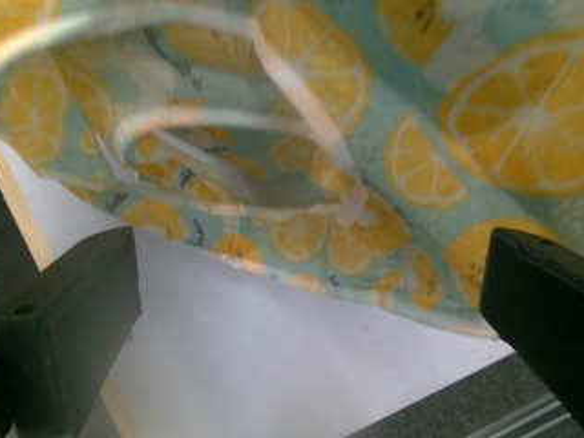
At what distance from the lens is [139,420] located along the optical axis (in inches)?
12.73

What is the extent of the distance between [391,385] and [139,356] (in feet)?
0.693

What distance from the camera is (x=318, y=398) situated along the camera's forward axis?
1.087 ft

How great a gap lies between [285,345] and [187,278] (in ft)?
0.323

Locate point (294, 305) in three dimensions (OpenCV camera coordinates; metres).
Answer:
(0.002, 0.071, 0.328)

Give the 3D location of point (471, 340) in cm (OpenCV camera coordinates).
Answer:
(15.2, 10.3, 34.4)

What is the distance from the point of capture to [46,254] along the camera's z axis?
31.7 centimetres

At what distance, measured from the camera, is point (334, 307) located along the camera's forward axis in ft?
1.085

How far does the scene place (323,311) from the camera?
0.330 meters

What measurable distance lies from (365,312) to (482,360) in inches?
4.34

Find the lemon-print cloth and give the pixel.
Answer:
(455, 137)

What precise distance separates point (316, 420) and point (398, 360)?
0.085 meters

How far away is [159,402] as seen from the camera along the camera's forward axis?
0.323 meters

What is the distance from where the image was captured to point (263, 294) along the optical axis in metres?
0.326

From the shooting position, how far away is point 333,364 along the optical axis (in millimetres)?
332
